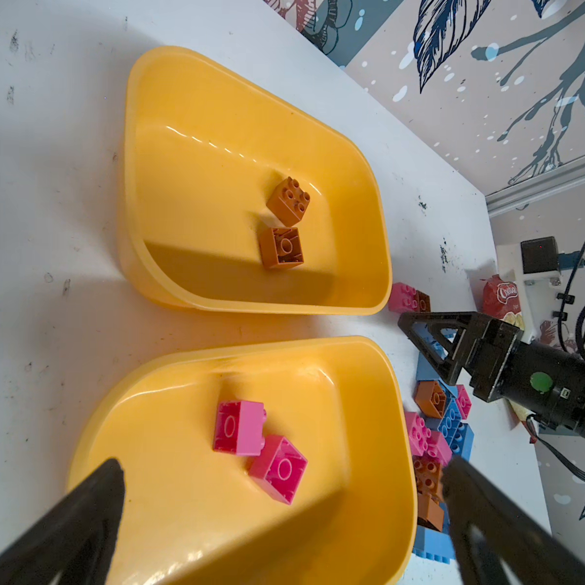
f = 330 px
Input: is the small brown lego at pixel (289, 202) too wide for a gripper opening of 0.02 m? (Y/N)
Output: Y.
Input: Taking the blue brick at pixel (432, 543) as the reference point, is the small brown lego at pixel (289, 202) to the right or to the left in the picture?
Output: Left.
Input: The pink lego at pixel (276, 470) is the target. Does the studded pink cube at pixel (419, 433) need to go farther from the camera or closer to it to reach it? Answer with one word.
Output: Closer.
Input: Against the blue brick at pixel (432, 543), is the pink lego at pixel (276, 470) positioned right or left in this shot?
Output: Left.
